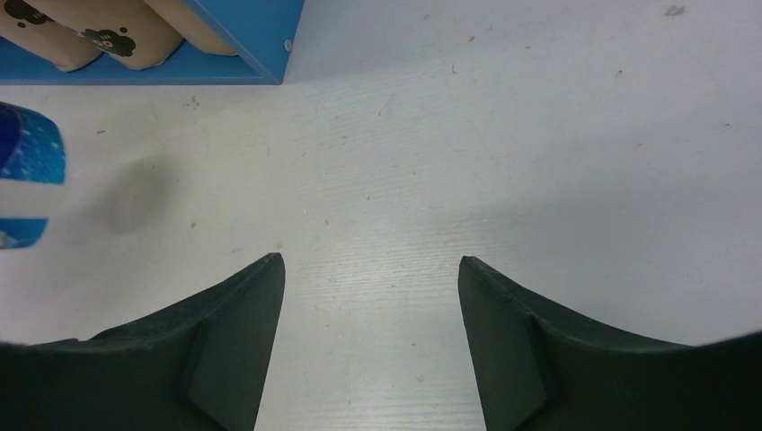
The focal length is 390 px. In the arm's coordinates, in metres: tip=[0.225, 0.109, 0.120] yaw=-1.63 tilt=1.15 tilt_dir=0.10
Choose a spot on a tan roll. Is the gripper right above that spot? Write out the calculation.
Tan roll: pixel (30, 29)
Spot straight below the gripper: (433, 284)
Offset right in the picture ≈ -0.370 m
Offset up in the picture ≈ 0.248 m
Picture right, in the arm's axes = (cos(yaw), sin(yaw)) = (cos(-1.63), sin(-1.63)) = (-0.059, -0.998)
Picture up, in the arm's axes = (-sin(yaw), cos(yaw)) = (0.998, -0.059)
Move = offset right × picture right + offset up × picture up = -0.370 × (-0.059, -0.998) + 0.248 × (0.998, -0.059) = (0.269, 0.355) m
Target = tip + move = (0.225, 0.109) + (0.269, 0.355) = (0.494, 0.464) m
Distance to move = √(0.269² + 0.355²) = 0.445 m
Lined up (within 0.02 m)? 0.445 ≥ 0.02, so no
